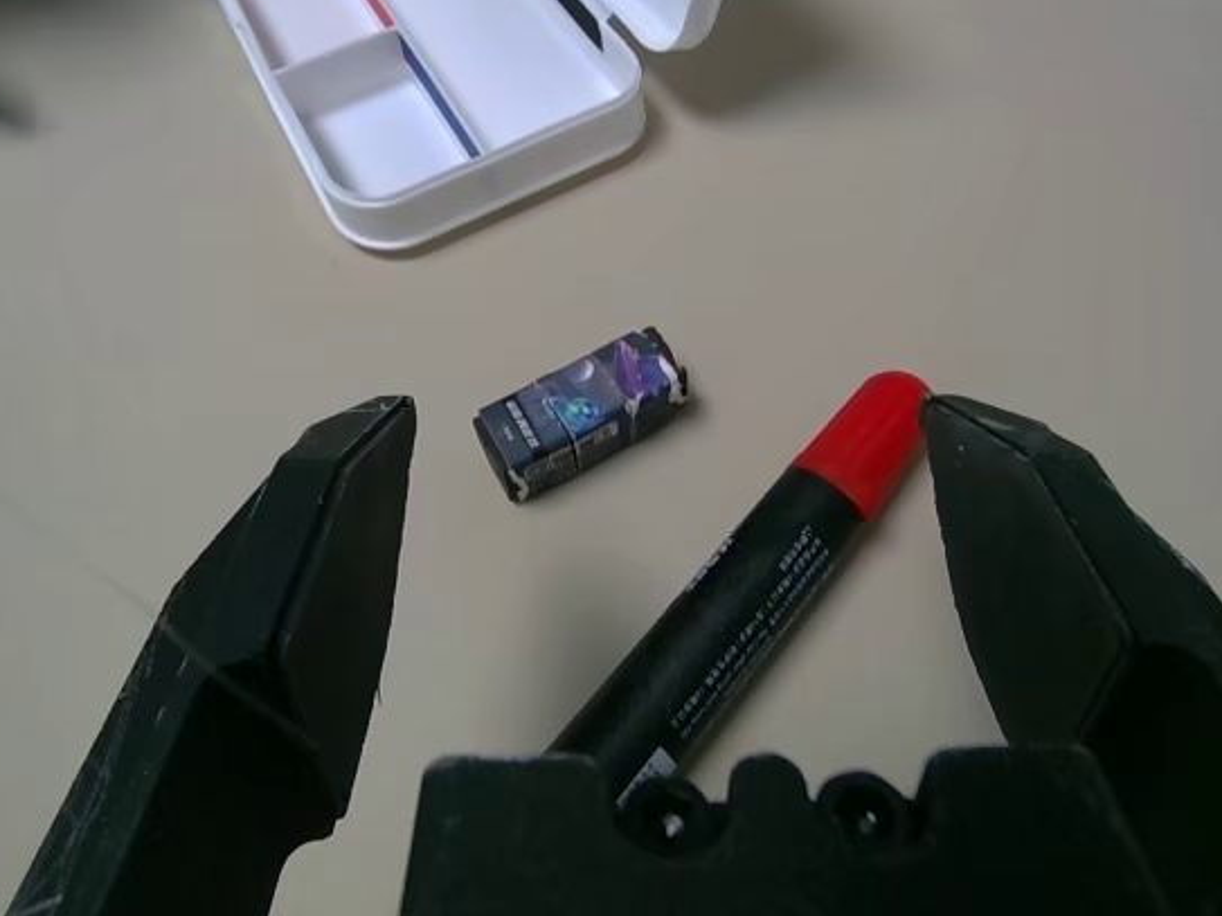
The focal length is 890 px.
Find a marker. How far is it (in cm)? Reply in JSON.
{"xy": [759, 572], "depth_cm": 14.8}
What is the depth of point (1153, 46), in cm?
23.3
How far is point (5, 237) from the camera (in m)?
0.214
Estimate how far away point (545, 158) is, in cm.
21.1
